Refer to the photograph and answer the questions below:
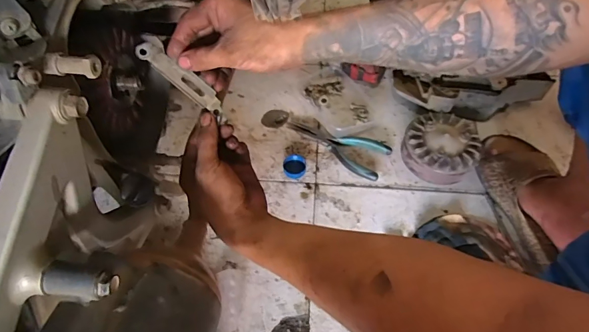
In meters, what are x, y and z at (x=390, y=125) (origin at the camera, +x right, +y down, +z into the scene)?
(0.187, -0.079, 0.764)

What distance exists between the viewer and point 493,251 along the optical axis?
0.61 meters

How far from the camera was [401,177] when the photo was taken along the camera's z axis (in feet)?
2.27

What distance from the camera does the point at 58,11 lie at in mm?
279

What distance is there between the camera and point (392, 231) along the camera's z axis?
0.64 meters

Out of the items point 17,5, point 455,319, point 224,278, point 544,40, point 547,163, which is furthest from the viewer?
point 547,163

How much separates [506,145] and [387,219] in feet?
0.86

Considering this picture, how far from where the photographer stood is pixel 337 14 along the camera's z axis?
0.36 meters

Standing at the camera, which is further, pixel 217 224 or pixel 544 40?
pixel 217 224

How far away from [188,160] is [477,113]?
0.56m

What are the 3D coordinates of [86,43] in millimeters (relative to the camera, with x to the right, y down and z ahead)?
(-181, -106, 342)

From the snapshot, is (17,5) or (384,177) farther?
(384,177)

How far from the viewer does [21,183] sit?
0.821ft

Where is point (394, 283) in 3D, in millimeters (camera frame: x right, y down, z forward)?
(63, 75, 251)

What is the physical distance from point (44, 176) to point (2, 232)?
0.04 meters

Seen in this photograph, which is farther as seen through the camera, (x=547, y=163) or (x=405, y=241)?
(x=547, y=163)

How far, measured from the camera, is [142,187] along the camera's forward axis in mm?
358

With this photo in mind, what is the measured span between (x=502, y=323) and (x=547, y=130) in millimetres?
691

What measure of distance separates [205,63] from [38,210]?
0.19 meters

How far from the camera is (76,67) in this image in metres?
0.26

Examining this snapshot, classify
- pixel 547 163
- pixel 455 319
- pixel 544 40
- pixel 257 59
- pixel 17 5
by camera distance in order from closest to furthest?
pixel 455 319 < pixel 17 5 < pixel 544 40 < pixel 257 59 < pixel 547 163

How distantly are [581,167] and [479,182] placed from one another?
17.0cm

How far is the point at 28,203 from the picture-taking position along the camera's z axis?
0.816 ft
